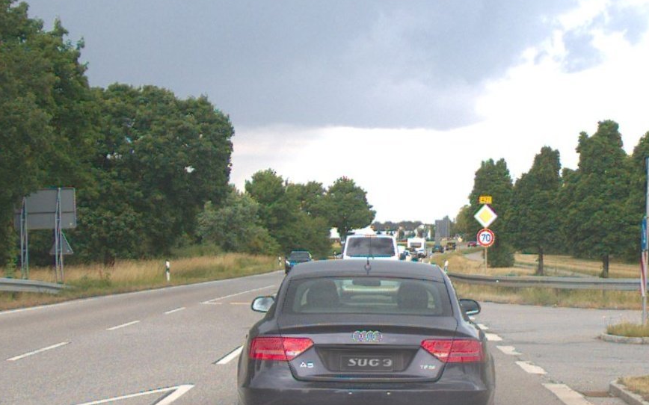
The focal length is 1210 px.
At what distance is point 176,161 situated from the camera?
65.8 metres

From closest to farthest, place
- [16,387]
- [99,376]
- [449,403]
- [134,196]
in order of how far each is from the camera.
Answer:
[449,403], [16,387], [99,376], [134,196]

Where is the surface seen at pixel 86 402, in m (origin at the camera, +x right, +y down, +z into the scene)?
(-2.32, 1.86, 11.91)

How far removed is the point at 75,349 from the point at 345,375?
36.8 feet

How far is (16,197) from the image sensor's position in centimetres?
3666

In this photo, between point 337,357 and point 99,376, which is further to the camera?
point 99,376

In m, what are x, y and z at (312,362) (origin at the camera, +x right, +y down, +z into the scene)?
(-0.08, 0.98, 7.73)

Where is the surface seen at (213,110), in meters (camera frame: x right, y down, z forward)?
(-6.34, -5.04, 69.89)

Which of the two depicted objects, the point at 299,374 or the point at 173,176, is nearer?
the point at 299,374

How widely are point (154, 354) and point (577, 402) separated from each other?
7.47 meters

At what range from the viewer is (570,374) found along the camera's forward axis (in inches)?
585

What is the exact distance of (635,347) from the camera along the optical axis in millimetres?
19085

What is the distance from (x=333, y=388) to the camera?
7.66 meters

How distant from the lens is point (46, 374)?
14.5 m

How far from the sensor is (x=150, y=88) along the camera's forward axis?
2716 inches

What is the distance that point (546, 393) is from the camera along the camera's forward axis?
41.7 feet

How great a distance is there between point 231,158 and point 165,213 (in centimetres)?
503

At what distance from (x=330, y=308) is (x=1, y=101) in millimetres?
31677

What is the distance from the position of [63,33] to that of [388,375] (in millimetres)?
44255

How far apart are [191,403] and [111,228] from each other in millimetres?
53821

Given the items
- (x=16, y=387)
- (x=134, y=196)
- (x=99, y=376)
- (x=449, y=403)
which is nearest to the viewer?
(x=449, y=403)

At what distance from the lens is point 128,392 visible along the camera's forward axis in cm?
1274

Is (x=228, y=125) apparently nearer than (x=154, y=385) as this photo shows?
No
